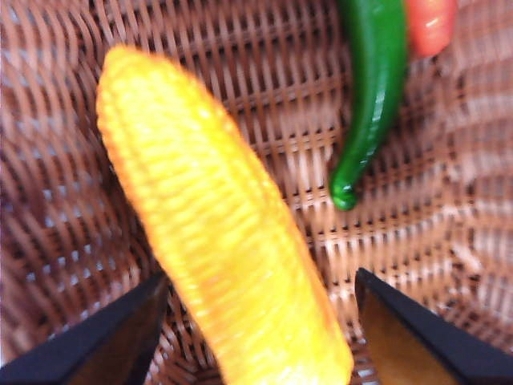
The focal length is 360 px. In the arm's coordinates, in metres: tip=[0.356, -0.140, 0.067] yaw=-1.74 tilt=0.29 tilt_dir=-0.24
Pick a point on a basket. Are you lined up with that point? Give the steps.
Basket: at (241, 80)
Going straight down, the gripper lands at: (265, 280)
Offset right in the image: about -0.009 m
Offset up in the image: about 0.074 m
Image right, in the arm's axes = (cos(yaw), sin(yaw)) = (cos(-1.74), sin(-1.74)) = (-0.168, -0.986)
Image up, in the arm's axes = (-sin(yaw), cos(yaw)) = (0.986, -0.168)
Move = offset right * image right + offset up * image up = -0.009 * (-0.168, -0.986) + 0.074 * (0.986, -0.168) = (0.074, -0.004) m
Target = tip + move = (0.356, -0.140) + (0.074, -0.004) = (0.430, -0.144) m
Length of the move = sqrt(0.074^2 + (-0.004)^2) = 0.074 m
Lined up (within 0.02 m)? 0.074 >= 0.02, so no
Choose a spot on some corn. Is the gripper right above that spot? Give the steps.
Corn: at (225, 241)
Going straight down, the gripper lands at: (265, 280)
Offset right in the image: about -0.013 m
Offset up in the image: about 0.016 m
Image right, in the arm's axes = (cos(yaw), sin(yaw)) = (cos(-1.74), sin(-1.74)) = (-0.168, -0.986)
Image up, in the arm's axes = (-sin(yaw), cos(yaw)) = (0.986, -0.168)
Move = offset right * image right + offset up * image up = -0.013 * (-0.168, -0.986) + 0.016 * (0.986, -0.168) = (0.018, 0.010) m
Target = tip + move = (0.356, -0.140) + (0.018, 0.010) = (0.374, -0.130) m
Length of the move = sqrt(0.018^2 + 0.010^2) = 0.021 m
Lined up (within 0.02 m)? 0.021 >= 0.02, so no
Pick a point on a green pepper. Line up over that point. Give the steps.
Green pepper: at (369, 105)
Going straight down, the gripper lands at: (265, 280)
Offset right in the image: about 0.038 m
Offset up in the image: about 0.060 m
Image right, in the arm's axes = (cos(yaw), sin(yaw)) = (cos(-1.74), sin(-1.74)) = (-0.168, -0.986)
Image up, in the arm's axes = (-sin(yaw), cos(yaw)) = (0.986, -0.168)
Move = offset right * image right + offset up * image up = 0.038 * (-0.168, -0.986) + 0.060 * (0.986, -0.168) = (0.053, -0.048) m
Target = tip + move = (0.356, -0.140) + (0.053, -0.048) = (0.409, -0.188) m
Length of the move = sqrt(0.053^2 + (-0.048)^2) = 0.072 m
Lined up before moving (within 0.02 m)? 0.072 >= 0.02, so no
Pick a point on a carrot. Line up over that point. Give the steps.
Carrot: at (429, 24)
Going straight down, the gripper lands at: (265, 280)
Offset right in the image: about 0.060 m
Offset up in the image: about 0.089 m
Image right, in the arm's axes = (cos(yaw), sin(yaw)) = (cos(-1.74), sin(-1.74)) = (-0.168, -0.986)
Image up, in the arm's axes = (-sin(yaw), cos(yaw)) = (0.986, -0.168)
Move = offset right * image right + offset up * image up = 0.060 * (-0.168, -0.986) + 0.089 * (0.986, -0.168) = (0.078, -0.074) m
Target = tip + move = (0.356, -0.140) + (0.078, -0.074) = (0.434, -0.214) m
Length of the move = sqrt(0.078^2 + (-0.074)^2) = 0.108 m
Lined up before moving (within 0.02 m)? 0.108 >= 0.02, so no
